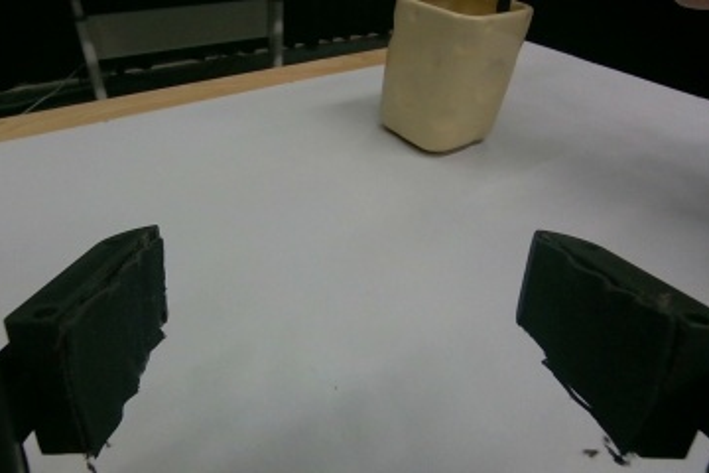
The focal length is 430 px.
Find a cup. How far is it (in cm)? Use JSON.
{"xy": [457, 40], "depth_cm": 30.1}
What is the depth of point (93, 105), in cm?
46.1
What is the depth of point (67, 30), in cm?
183.1
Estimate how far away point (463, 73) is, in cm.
31.5
